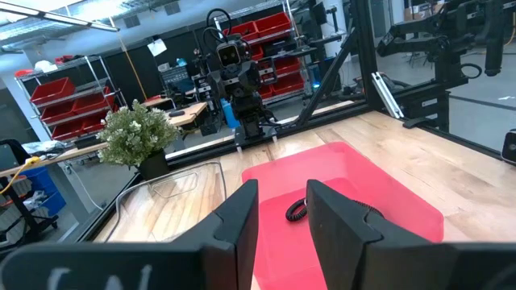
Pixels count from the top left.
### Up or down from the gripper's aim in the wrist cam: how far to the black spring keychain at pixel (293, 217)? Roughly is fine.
19 centimetres down

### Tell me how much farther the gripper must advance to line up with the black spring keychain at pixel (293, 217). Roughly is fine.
Approximately 25 centimetres

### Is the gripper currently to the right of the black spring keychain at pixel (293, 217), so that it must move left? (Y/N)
N

